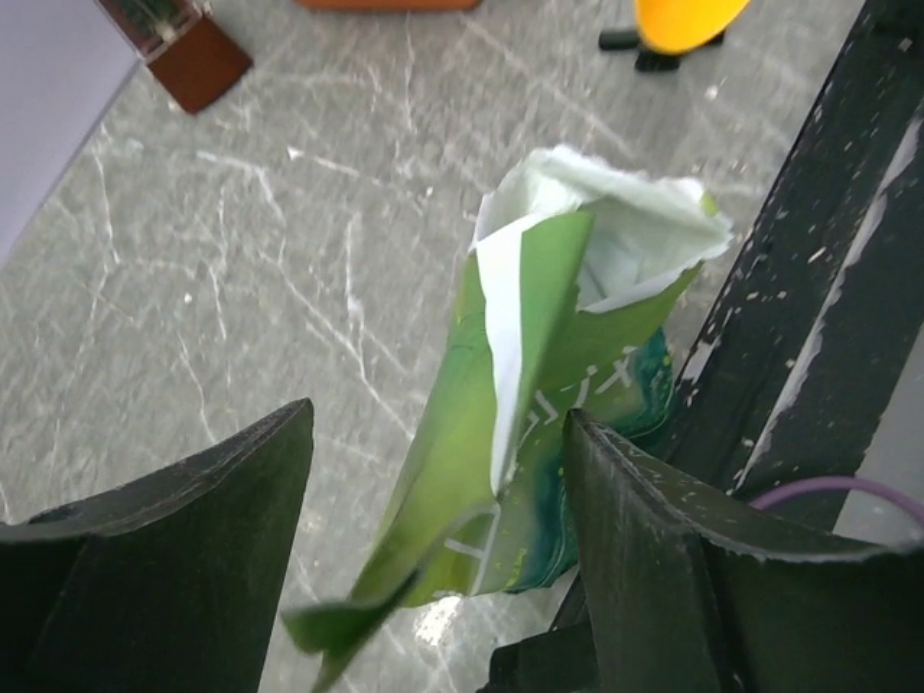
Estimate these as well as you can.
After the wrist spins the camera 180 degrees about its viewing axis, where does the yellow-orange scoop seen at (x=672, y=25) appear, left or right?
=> left
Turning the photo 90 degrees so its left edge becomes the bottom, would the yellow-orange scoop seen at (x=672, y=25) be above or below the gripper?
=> above
